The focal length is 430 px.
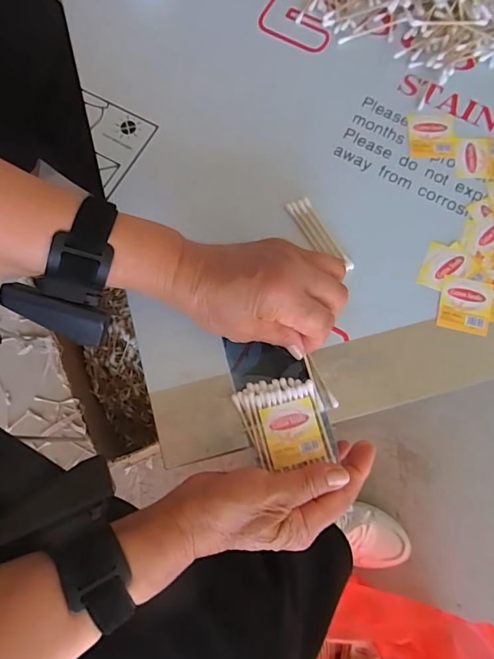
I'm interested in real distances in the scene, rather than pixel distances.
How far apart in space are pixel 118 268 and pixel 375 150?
25.3 cm

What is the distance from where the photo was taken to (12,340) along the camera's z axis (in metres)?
0.779

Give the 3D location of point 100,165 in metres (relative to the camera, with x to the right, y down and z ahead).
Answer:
(-0.128, -0.143, 0.374)

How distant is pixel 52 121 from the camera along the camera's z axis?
1.299 feet

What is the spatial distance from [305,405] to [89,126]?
308 mm

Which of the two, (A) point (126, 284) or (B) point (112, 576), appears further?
(A) point (126, 284)

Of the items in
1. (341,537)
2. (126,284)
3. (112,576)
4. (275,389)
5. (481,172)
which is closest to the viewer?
(112,576)

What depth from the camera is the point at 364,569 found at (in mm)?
708

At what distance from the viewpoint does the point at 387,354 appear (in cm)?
33.6

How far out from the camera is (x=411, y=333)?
0.340 m

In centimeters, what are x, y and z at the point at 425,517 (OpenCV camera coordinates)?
(30.3, 32.0, 73.5)

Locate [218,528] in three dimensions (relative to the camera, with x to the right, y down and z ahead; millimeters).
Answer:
(-17, 122, 262)

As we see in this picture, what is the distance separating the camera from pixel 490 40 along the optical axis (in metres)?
0.389

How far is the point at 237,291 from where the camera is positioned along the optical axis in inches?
10.57

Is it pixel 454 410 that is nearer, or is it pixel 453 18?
pixel 453 18

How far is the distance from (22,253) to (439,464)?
2.458 ft

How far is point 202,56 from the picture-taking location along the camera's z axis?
1.458ft

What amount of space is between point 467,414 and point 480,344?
1.679ft

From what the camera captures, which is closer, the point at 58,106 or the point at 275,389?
the point at 275,389

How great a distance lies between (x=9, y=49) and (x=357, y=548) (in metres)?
0.750

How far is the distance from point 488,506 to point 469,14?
0.713 meters

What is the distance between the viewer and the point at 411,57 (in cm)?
39.6

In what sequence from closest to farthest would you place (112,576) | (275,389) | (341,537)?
(112,576), (275,389), (341,537)
